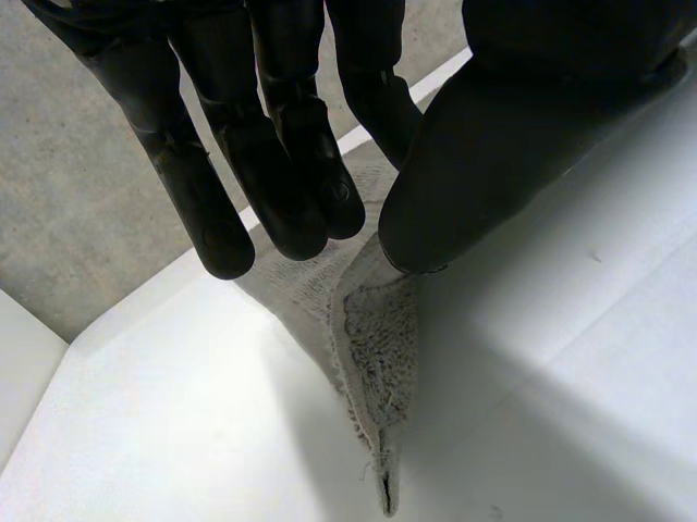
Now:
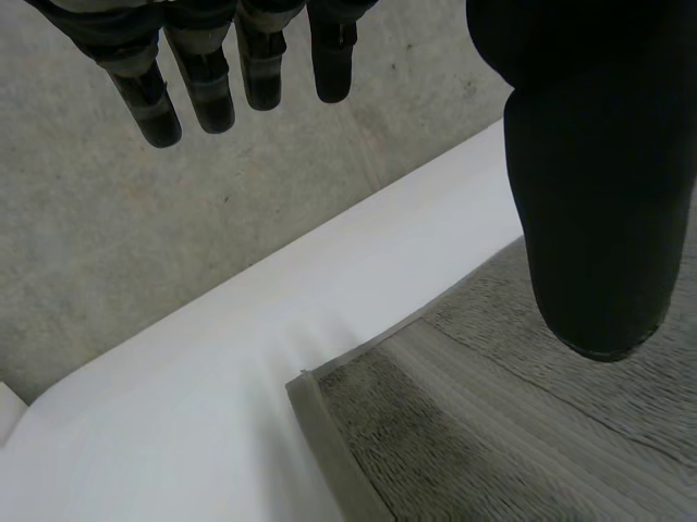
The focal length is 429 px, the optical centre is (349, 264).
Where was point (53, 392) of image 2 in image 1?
[90, 330]
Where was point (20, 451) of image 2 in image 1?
[67, 374]
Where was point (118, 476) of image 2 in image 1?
[150, 369]
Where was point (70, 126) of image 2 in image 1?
[65, 72]
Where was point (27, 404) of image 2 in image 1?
[68, 343]
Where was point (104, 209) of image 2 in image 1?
[110, 153]
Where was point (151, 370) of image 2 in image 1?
[173, 293]
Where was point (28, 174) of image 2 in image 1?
[34, 124]
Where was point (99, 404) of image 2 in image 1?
[130, 327]
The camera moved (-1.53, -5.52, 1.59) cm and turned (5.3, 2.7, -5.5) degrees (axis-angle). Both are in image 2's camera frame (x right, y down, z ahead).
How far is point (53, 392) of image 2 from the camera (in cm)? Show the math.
In image 1: (90, 330)
Lens distortion: small
With the camera's turn undone = (90, 330) rotated by (-5.3, -2.7, 5.5) degrees = (50, 346)
Parallax in y = 346 - 392 = -46 px
Pixels from centre = 346 - 264 = 82 px
Depth = (focal length * move down - pixels from centre * move ahead) / parallax = (429 * (-5.52) - 82 * 1.59) / (-46) = (-2368.08 - 130.38) / (-46) = -2498.46 / (-46) = 54.3 cm
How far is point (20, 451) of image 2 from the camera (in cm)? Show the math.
In image 1: (67, 374)
Lens distortion: small
With the camera's turn undone = (67, 374) rotated by (-5.3, -2.7, 5.5) degrees = (17, 391)
Parallax in y = 391 - 451 = -60 px
Pixels from centre = 391 - 264 = 127 px
Depth = (focal length * move down - pixels from centre * move ahead) / parallax = (429 * (-5.52) - 127 * 1.59) / (-60) = (-2368.08 - 201.93) / (-60) = -2570.01 / (-60) = 42.8 cm
